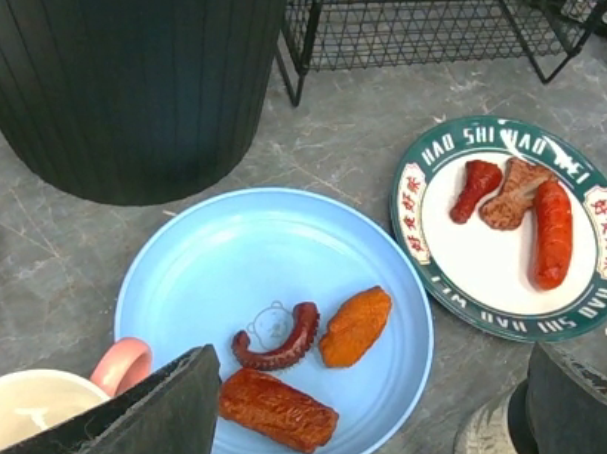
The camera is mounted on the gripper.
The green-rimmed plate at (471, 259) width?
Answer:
19.8 cm
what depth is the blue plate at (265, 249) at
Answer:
44.7 cm
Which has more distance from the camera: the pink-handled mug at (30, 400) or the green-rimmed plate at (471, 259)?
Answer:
The green-rimmed plate
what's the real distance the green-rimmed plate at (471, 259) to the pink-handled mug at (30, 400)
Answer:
30.8 cm
